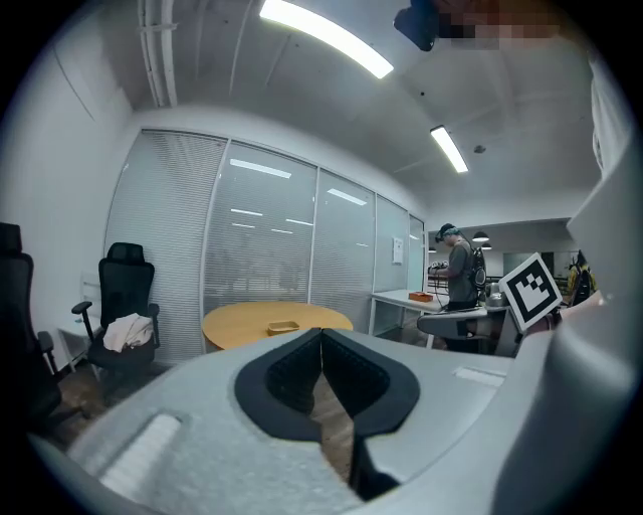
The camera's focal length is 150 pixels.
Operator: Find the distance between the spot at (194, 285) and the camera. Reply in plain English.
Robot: The depth at the spot at (194, 285) is 1.15 m.
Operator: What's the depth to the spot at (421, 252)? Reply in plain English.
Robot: The estimated depth of the spot at (421, 252) from the camera is 3.45 m.
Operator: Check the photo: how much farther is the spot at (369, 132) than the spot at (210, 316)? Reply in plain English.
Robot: From the viewpoint, the spot at (369, 132) is farther than the spot at (210, 316) by approximately 1.61 m.
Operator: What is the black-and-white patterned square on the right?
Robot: A fiducial marker tag
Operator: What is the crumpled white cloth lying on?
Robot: The white cloth is on the seat of an office chair.
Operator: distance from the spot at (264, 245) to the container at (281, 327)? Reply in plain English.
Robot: In the real scene, the spot at (264, 245) and the container at (281, 327) are separated by 0.94 m, point to point.
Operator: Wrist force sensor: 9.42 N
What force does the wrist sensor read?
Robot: The wrist force sensor reads 9.42 N.
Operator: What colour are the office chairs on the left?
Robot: The office chairs are black.
